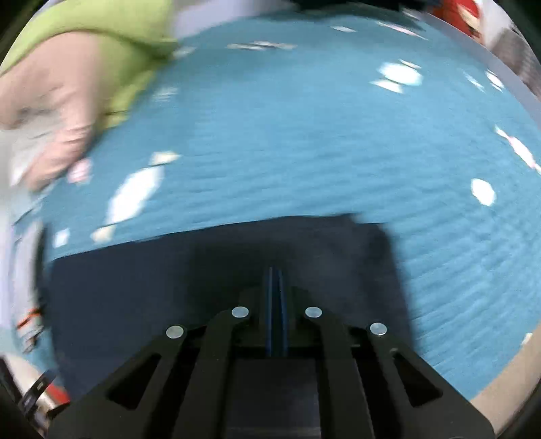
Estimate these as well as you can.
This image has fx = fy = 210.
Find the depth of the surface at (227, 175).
24.6 cm
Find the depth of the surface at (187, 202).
24.3 cm
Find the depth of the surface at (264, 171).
23.8 cm
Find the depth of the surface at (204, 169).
25.7 cm
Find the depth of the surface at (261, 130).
26.5 cm
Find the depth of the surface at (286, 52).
36.2 cm
